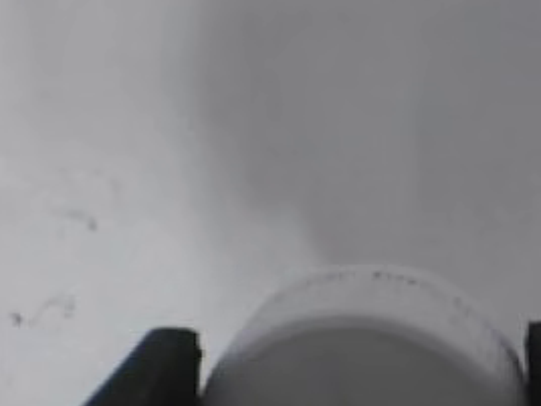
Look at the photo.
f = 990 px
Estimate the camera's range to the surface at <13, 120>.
16.1 cm.
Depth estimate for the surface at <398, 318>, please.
10.6 cm.
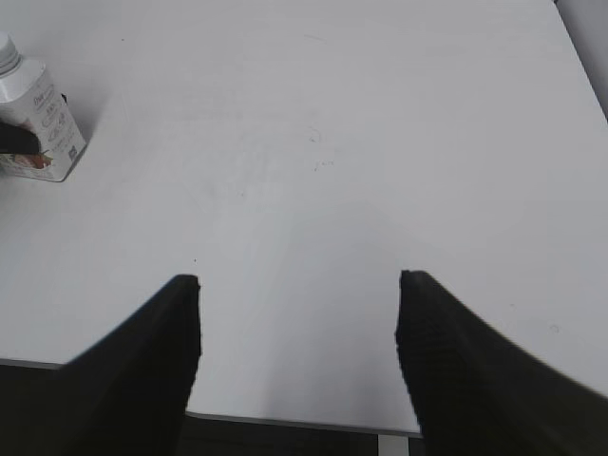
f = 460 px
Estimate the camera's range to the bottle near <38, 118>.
37.4 cm.
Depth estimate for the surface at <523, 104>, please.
52.3 cm.
